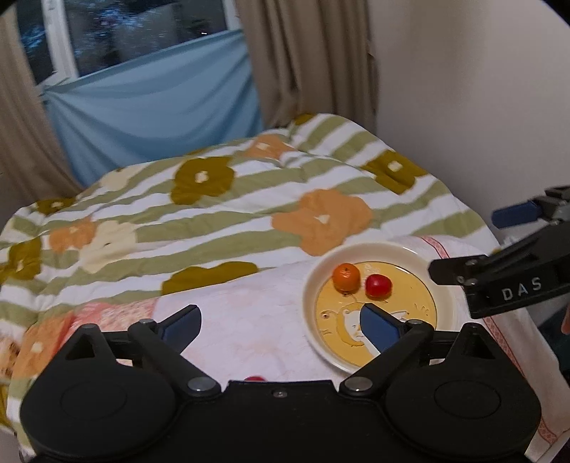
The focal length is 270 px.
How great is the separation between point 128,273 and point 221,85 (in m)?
1.084

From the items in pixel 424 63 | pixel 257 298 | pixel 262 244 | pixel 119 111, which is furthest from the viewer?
pixel 119 111

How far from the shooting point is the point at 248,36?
3.036 feet

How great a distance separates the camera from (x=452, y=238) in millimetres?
397

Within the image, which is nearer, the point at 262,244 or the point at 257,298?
the point at 257,298

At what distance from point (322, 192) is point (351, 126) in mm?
436

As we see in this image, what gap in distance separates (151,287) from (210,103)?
1077 mm

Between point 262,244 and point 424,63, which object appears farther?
point 424,63

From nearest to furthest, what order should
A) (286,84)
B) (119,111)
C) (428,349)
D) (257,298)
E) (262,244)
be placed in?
(428,349)
(257,298)
(262,244)
(286,84)
(119,111)

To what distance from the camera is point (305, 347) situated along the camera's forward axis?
30.6cm

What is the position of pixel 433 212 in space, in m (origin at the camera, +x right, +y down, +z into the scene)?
(0.436, -0.100, 0.661)

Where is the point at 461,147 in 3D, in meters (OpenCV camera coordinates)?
(0.722, -0.397, 0.820)

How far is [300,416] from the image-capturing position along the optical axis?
51mm

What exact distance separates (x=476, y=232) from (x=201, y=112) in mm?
1384

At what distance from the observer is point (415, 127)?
3.409 ft

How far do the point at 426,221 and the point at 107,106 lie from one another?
1.567 metres

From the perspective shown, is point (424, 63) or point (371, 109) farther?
point (371, 109)

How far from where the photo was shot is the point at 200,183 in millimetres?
910

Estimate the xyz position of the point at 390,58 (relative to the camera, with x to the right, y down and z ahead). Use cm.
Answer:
(53.6, -92.1, 96.3)

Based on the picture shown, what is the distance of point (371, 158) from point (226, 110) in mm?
854

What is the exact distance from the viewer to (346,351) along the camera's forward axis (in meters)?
0.290

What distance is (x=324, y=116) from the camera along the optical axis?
1.067 meters

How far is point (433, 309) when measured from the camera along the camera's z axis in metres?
0.304
